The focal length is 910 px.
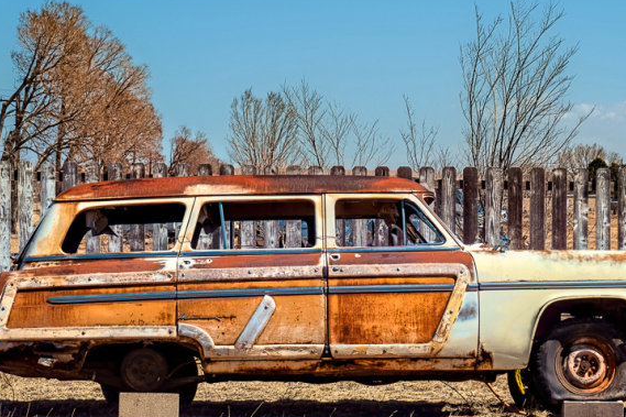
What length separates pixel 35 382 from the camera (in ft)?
29.0

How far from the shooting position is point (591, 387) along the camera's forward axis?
672 centimetres

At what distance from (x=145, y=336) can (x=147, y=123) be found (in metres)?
36.7

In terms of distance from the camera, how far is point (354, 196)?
6.72 m

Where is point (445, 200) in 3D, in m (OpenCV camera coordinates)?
(1.39, -0.08, 9.64)

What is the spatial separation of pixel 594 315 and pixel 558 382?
0.62 meters

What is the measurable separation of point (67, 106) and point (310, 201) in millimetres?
31296

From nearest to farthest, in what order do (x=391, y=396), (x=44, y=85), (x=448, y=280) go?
(x=448, y=280)
(x=391, y=396)
(x=44, y=85)

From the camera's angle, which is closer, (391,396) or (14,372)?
(14,372)

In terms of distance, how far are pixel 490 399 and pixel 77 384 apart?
13.0 feet

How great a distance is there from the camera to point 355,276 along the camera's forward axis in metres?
6.51

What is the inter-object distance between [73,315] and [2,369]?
671 mm

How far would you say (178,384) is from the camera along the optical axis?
689 cm

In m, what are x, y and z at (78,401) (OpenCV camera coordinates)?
(-2.02, 1.66, 7.93)

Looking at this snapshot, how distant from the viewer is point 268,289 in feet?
21.4

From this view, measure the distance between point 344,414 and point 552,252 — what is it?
2130 millimetres

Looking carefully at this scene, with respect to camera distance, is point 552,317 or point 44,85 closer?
point 552,317

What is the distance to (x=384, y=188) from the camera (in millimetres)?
6698

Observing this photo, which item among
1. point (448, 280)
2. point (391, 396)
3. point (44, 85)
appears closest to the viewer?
point (448, 280)

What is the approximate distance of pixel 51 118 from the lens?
35976 millimetres

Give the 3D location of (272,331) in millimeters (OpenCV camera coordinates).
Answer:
(-289, 875, 6516)

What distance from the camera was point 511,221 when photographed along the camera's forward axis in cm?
944
